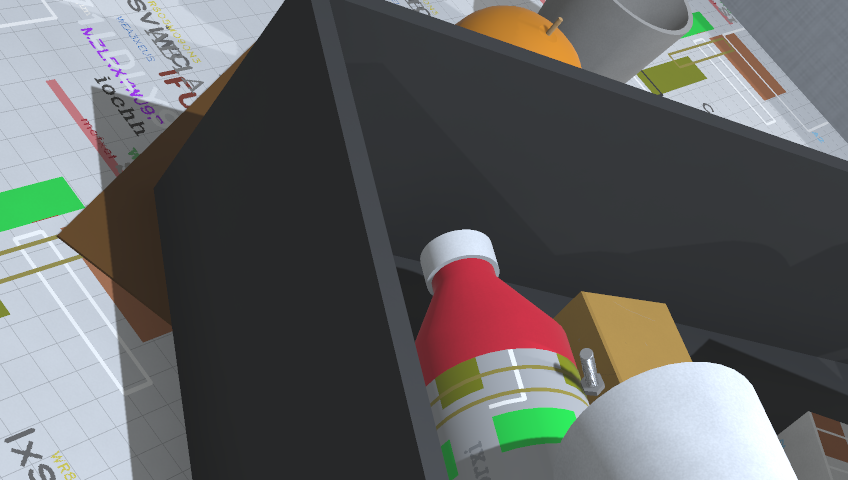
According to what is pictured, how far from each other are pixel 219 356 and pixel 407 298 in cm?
13.4

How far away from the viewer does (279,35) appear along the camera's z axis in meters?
0.538

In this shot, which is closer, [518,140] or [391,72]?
[391,72]

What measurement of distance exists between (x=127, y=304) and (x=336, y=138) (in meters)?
0.119

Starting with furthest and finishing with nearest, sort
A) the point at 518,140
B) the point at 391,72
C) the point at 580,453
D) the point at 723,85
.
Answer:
the point at 723,85, the point at 518,140, the point at 391,72, the point at 580,453

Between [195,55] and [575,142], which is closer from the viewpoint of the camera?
[575,142]

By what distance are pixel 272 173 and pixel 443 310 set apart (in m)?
0.098

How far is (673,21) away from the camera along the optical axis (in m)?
0.784

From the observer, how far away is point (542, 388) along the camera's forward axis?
549 mm

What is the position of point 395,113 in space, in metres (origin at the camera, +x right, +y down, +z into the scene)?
(-0.011, -0.048, 0.586)

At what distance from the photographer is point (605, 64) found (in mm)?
763

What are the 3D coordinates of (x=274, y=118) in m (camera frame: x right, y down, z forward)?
(-0.051, -0.042, 0.528)

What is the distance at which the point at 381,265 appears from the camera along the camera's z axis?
455 millimetres

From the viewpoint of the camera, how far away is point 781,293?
744 mm

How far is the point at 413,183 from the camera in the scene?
0.621 metres

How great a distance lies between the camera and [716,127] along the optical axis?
0.633 metres

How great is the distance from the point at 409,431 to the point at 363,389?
1.14 inches
